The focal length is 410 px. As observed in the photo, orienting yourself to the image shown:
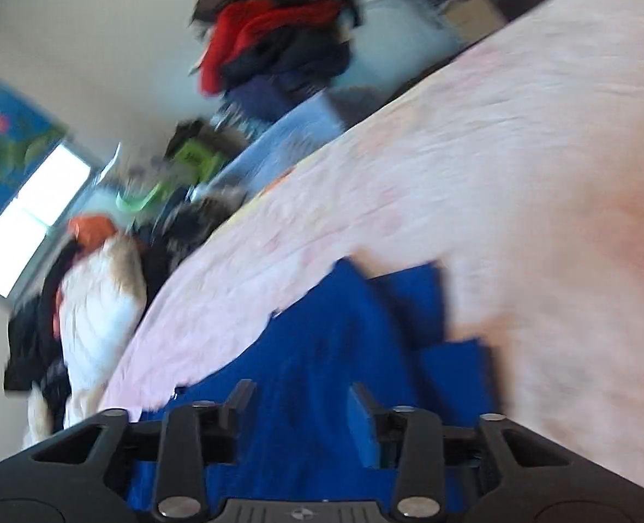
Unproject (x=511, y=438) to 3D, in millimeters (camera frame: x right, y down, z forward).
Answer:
(44, 39, 79)

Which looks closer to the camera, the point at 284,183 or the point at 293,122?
the point at 284,183

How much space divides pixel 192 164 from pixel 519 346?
2406 mm

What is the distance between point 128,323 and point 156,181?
159.8cm

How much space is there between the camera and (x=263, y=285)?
43.5 cm

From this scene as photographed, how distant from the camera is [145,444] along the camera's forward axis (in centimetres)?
8.3

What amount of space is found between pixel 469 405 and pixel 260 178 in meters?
0.728

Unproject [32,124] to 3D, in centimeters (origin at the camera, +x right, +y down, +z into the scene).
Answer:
(-180.9, -91.9, 199.3)

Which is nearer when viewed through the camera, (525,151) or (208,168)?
(525,151)

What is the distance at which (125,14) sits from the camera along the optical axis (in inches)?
76.69

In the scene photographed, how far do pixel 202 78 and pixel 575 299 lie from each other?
1866 millimetres

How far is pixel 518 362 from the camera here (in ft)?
0.605

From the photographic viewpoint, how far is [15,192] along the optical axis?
1837 mm

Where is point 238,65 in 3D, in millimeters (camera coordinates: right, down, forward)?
(-316, -772, 1438)

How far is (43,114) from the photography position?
81.26 inches

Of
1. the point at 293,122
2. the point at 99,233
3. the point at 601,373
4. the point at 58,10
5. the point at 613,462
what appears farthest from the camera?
the point at 58,10

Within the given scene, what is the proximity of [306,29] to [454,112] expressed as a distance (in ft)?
4.175

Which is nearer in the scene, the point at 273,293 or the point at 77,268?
the point at 273,293

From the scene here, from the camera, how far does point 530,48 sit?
319mm

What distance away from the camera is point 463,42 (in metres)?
1.428

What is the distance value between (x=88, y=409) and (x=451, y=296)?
2.591ft

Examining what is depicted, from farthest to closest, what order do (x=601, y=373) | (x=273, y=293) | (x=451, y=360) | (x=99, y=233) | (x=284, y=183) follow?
(x=99, y=233) > (x=284, y=183) > (x=273, y=293) > (x=451, y=360) > (x=601, y=373)

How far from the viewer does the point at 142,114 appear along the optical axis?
8.473 feet
